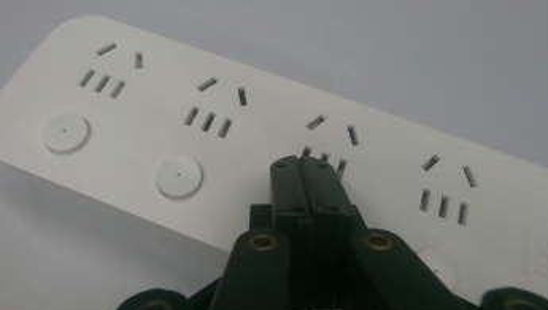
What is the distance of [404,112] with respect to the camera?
0.17 m

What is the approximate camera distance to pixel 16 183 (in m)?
0.14

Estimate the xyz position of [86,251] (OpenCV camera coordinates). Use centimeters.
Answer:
(-7.1, 3.7, 12.7)

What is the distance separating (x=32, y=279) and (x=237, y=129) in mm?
93

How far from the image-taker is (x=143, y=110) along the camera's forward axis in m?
0.12

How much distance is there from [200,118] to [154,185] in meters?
0.03

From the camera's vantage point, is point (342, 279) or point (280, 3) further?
point (280, 3)

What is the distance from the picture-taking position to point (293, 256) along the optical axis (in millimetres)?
76

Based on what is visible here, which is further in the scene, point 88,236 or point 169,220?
point 88,236

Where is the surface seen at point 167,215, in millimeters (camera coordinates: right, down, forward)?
(-33, 19, 104)

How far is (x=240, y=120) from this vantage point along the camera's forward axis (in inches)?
4.72

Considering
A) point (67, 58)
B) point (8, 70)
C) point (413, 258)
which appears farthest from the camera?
point (8, 70)

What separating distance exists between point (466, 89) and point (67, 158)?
0.18 meters

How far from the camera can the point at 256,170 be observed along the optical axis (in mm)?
113

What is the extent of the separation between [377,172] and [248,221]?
0.05 m

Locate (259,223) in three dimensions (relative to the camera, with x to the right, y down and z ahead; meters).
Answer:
(-0.004, 0.017, 0.084)

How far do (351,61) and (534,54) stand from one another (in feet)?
0.33

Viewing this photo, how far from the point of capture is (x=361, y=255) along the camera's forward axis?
6.7 centimetres

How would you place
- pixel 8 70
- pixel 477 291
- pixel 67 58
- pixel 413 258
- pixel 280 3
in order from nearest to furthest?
pixel 413 258 → pixel 477 291 → pixel 67 58 → pixel 8 70 → pixel 280 3

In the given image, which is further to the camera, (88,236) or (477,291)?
(88,236)

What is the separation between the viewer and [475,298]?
10.2cm

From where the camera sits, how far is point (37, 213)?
0.13m

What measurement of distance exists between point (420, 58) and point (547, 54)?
0.231ft
